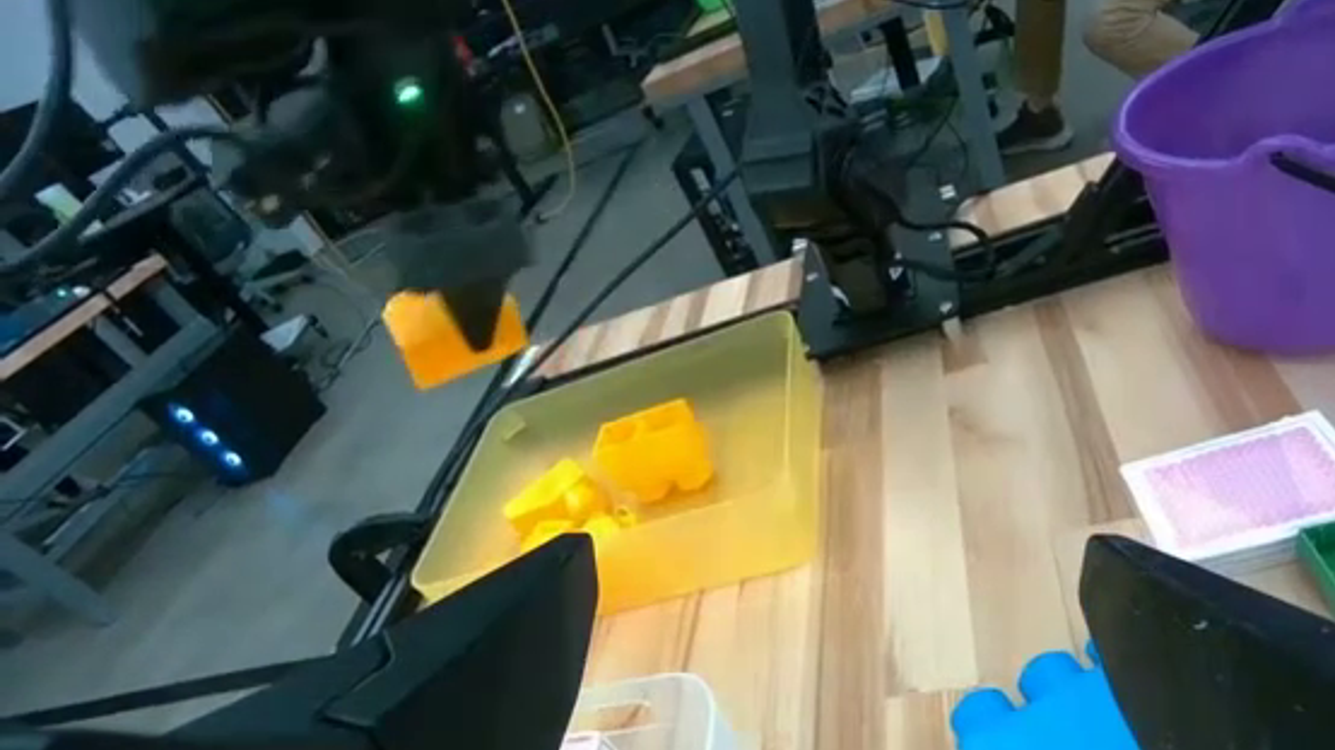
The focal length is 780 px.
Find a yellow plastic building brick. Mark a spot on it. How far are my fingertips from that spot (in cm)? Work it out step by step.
Where the fingertips would meet: at (848, 575), depth ≈ 11.0 cm
Yellow plastic building brick: at (651, 444), depth ≈ 51.5 cm
Ahead = object depth − fingertip depth = 51.5 − 11.0 = 40.5 cm
Right of the fingertips ≈ -9.2 cm
Down from the fingertips ≈ -1.5 cm
Total distance = √(ahead² + right² + down²) = √(40.5² + (-9.2)² + (-1.5)²) = 41.6 cm
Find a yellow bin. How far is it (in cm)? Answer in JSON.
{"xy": [726, 536], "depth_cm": 43.3}
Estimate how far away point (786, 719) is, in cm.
37.8
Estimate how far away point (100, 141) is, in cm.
365.8
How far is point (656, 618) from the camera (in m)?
0.47
